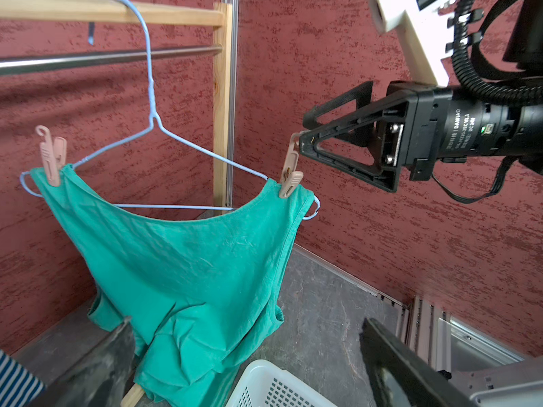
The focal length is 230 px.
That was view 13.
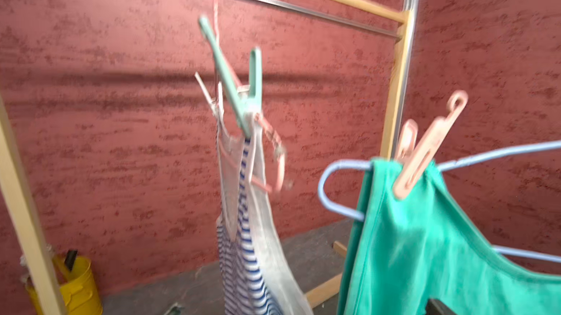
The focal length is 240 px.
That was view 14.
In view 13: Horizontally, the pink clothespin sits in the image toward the left.
